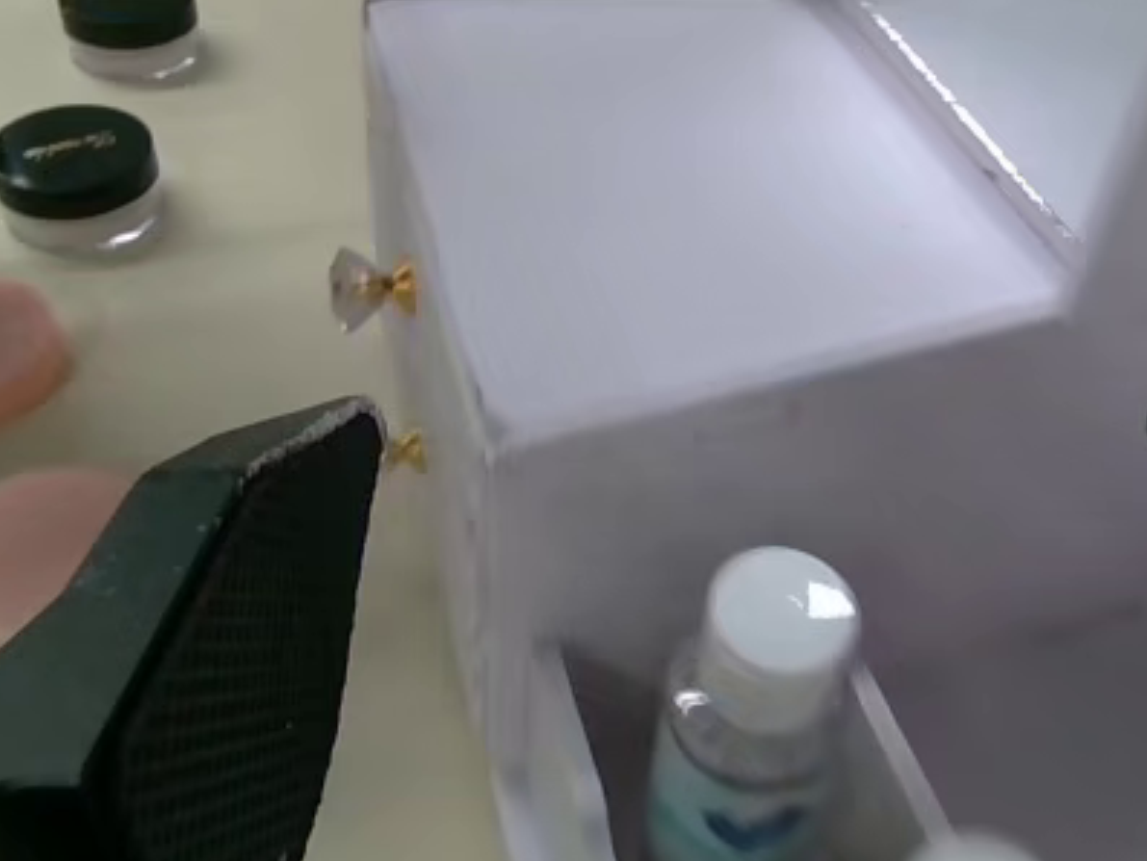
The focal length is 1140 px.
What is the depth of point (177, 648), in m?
0.063
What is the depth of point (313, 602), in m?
0.083
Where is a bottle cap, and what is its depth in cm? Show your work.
Pixel: (781, 622)
Edges: (762, 732), (794, 553)
Size in the image = sqrt((794 - 762)**2 + (732 - 553)**2) = 182 px
Actual size ~ 2.8 cm
Distance from the camera = focal length * actual size / size in the image = 1140 * 2.8 / 182 = 17.5 cm
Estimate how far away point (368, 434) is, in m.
0.101
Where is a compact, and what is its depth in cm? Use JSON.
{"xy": [76, 163], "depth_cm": 38.3}
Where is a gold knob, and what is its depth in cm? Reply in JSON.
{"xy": [365, 284], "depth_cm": 25.6}
